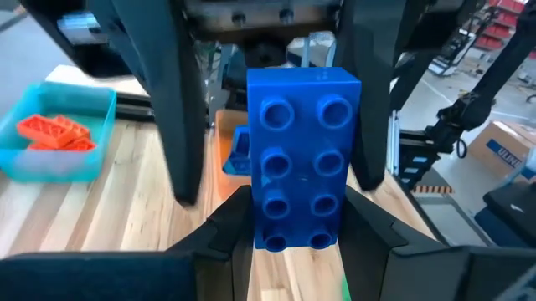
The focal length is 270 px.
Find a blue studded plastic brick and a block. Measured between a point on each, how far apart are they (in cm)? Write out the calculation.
Blue studded plastic brick: at (302, 99), depth ≈ 8.0 cm
Block: at (38, 128), depth ≈ 40.8 cm
Difference in the image plane ≈ 36.3 cm
Depth difference = 40.8 - 8.0 = 32.8 cm
Total distance = sqrt(difference in the image plane^2 + depth difference^2) = sqrt(36.3^2 + 32.8^2) = 48.9 cm
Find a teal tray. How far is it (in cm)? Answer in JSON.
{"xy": [85, 104], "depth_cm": 50.4}
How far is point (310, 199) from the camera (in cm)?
9.5
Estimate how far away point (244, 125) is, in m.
0.516
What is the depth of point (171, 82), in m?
0.085
